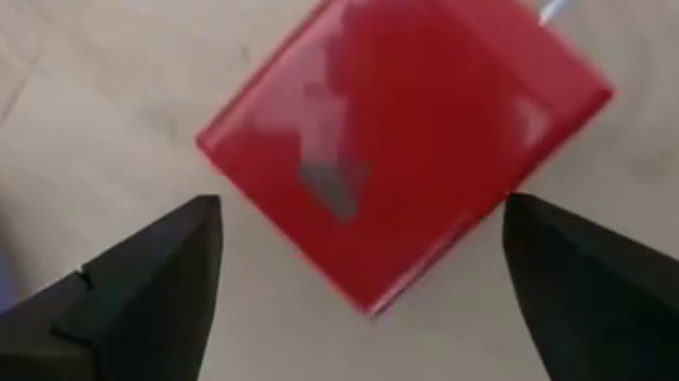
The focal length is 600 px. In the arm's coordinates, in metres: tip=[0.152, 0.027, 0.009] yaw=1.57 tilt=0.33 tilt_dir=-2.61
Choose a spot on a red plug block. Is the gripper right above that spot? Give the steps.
Red plug block: pixel (418, 94)
Going straight down, the gripper lands at: (360, 218)
Offset right in the picture ~ 0.010 m
Offset up in the picture ~ 0.023 m
Picture right, in the arm's axes = (cos(yaw), sin(yaw)) = (cos(1.57), sin(1.57)) = (0.001, 1.000)
Picture up, in the arm's axes = (-sin(yaw), cos(yaw)) = (-1.000, 0.001)
Move = offset right * picture right + offset up * picture up = 0.010 * (0.001, 1.000) + 0.023 * (-1.000, 0.001) = (-0.023, 0.010) m
Goal = tip + move = (0.152, 0.027) + (-0.023, 0.010) = (0.129, 0.037) m
Length of the move = sqrt((-0.023)**2 + 0.010**2) = 0.025 m
Lined up (within 0.02 m)? 0.025 >= 0.02, so no
